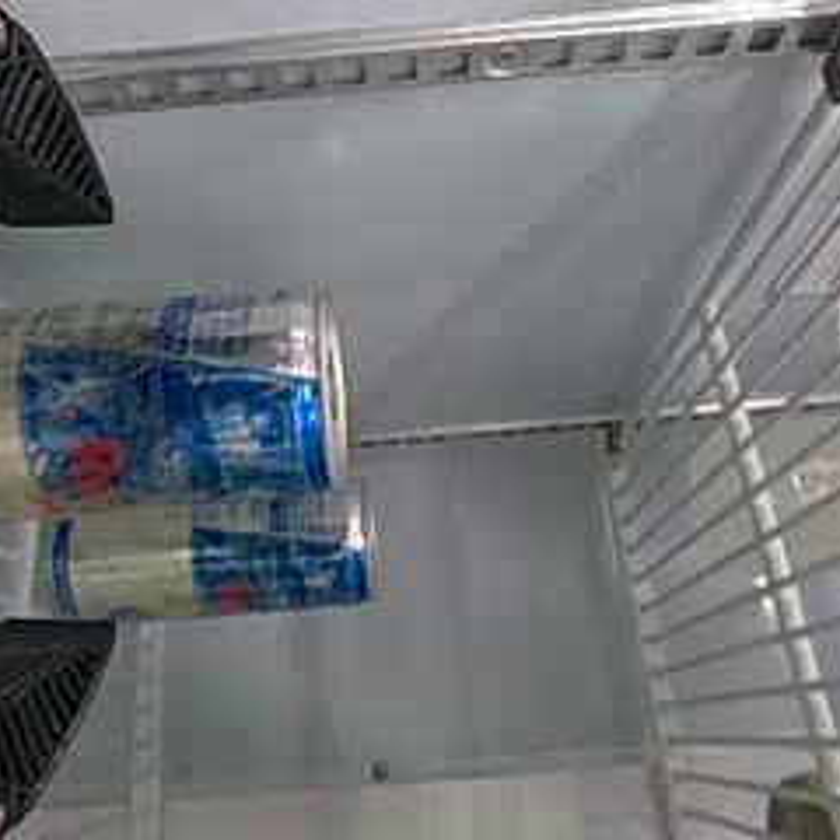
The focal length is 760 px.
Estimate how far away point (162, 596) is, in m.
0.29
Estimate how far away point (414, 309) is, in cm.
32.5
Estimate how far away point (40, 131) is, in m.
0.15
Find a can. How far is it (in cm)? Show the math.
Location: (257, 554)
Opposite edges: (37, 578), (371, 543)
Apparent size = √((371 - 37)² + (578 - 543)²) = 336 px
Actual size ≈ 13.2 cm
Depth = focal length × actual size / apparent size = 760 × 13.2 / 336 = 29.9 cm
